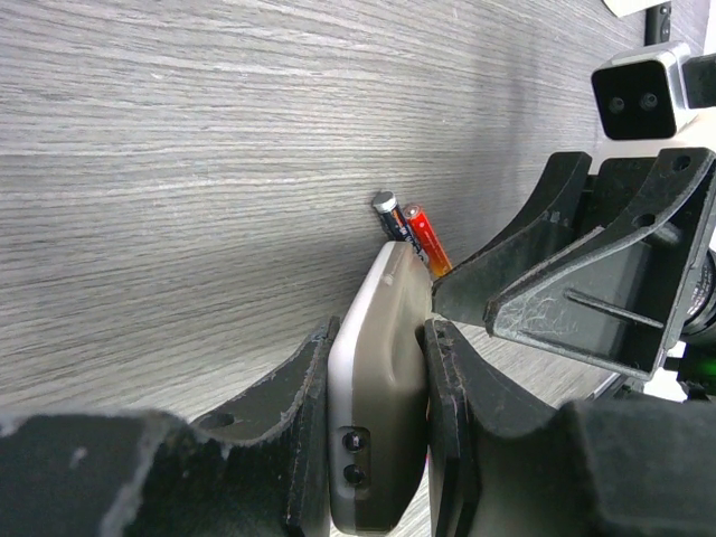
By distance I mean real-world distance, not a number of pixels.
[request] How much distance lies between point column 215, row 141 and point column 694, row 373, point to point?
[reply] about 30.8 centimeters
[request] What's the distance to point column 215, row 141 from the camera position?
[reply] about 15.9 centimeters
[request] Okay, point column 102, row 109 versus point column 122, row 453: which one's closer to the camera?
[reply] point column 122, row 453
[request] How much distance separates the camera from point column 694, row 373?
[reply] about 28.7 centimeters
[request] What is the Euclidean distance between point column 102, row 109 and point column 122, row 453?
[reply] about 12.8 centimeters
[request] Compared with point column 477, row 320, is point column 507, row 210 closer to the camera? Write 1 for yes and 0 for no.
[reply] 0
